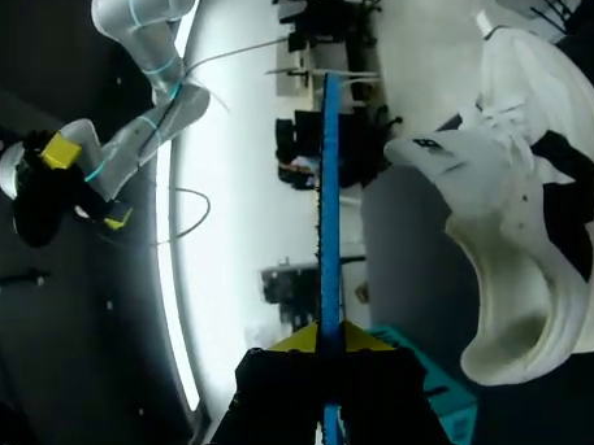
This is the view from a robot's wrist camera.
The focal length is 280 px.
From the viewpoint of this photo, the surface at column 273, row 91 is 3.27 m away.
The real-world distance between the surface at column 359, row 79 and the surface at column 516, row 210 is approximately 3.12 m.
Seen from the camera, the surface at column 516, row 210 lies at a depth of 0.11 m.
